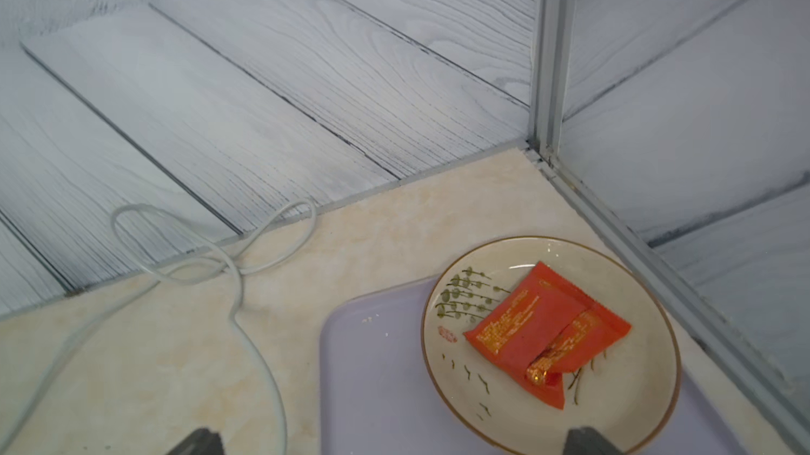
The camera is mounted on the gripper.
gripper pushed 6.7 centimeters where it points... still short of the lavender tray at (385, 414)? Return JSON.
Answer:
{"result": true}
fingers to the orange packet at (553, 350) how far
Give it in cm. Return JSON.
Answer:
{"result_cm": 20.2}
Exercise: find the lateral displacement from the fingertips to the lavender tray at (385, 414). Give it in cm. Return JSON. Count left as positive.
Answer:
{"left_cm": 0.8}
